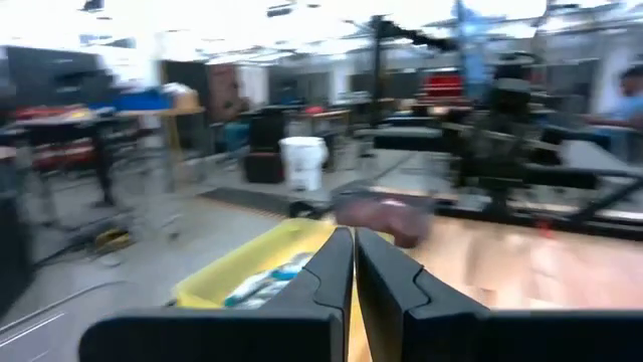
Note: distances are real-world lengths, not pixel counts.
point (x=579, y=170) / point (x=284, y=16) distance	4.70 meters
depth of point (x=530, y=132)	0.50 meters
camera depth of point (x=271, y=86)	4.92 meters
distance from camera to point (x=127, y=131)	3.81 meters
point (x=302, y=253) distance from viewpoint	0.55 meters
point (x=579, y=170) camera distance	0.90 meters
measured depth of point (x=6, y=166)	2.20 meters
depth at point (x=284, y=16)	4.73 meters
